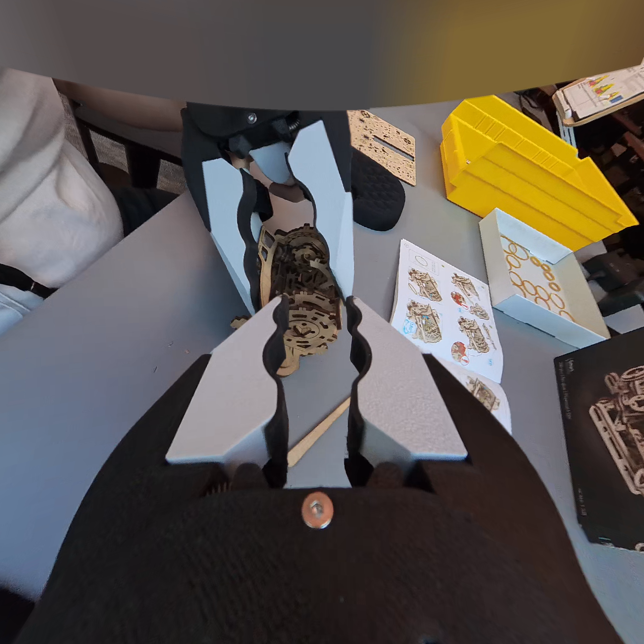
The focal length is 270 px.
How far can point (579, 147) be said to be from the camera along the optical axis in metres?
2.78

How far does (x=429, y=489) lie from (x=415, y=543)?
0.01 metres

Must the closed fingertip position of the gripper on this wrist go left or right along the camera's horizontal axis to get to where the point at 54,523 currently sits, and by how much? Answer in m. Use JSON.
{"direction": "left", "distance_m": 0.133}

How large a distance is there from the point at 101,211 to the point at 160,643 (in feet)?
1.11

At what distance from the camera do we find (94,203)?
0.26m

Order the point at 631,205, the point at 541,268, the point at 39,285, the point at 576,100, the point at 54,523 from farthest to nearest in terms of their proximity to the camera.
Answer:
the point at 631,205 > the point at 576,100 > the point at 541,268 > the point at 39,285 > the point at 54,523

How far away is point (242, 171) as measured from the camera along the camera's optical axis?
6.29 inches

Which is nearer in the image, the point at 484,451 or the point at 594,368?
the point at 484,451

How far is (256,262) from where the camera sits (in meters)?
0.18

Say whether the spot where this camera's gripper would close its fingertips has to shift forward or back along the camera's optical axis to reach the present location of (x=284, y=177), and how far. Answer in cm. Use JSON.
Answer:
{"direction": "forward", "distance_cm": 3.3}

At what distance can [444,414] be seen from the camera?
2.86 inches

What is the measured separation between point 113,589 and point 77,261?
11.17 inches

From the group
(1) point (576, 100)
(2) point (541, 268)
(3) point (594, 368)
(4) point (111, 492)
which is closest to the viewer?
(4) point (111, 492)

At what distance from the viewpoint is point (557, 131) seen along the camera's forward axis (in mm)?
1097

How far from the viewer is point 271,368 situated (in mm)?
97

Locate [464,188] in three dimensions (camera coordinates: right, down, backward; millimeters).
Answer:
(228, -213, -432)

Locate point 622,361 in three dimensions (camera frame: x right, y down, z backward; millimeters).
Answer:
(311, 40, -280)

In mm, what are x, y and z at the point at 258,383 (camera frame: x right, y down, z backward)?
(-19, 19, -82)

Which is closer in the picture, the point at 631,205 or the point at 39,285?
the point at 39,285

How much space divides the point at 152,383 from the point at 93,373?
1.34 inches

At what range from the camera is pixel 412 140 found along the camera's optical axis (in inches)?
20.09

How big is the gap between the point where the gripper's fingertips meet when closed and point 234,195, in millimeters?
81

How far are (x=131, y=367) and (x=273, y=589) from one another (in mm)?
182

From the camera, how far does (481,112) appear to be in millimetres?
500

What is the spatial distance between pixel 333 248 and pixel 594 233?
0.55 metres

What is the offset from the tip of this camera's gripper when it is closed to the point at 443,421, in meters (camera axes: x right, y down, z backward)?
(0.034, 0.039, 0.082)
